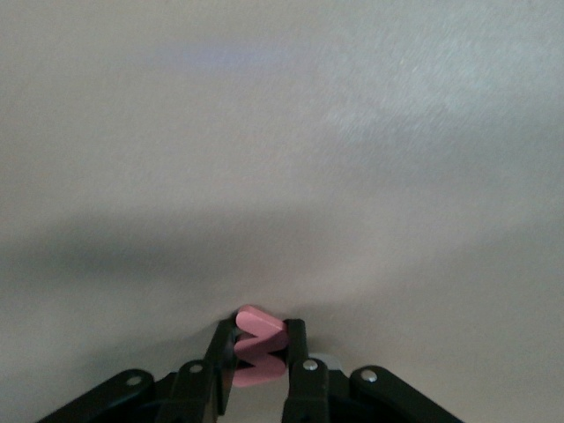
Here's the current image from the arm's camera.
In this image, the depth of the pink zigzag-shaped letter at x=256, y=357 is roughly 15 cm.
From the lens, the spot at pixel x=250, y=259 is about 15 cm away.
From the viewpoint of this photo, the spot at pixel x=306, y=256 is 15 cm away.
